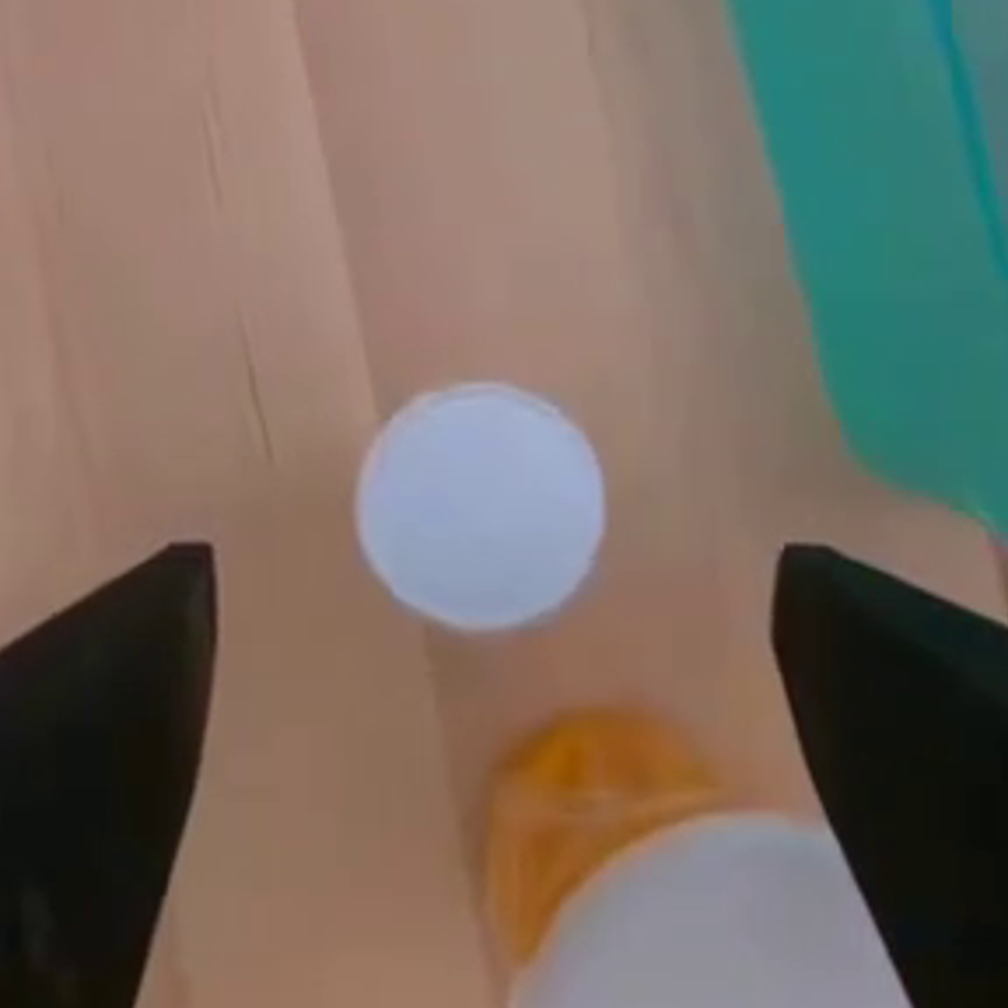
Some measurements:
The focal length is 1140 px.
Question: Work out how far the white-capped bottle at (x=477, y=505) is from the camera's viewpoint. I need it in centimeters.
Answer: 12 centimeters

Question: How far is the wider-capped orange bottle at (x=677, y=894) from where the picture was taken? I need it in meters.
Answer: 0.11 meters

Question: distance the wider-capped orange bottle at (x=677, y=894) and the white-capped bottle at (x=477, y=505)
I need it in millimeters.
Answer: 42 millimeters

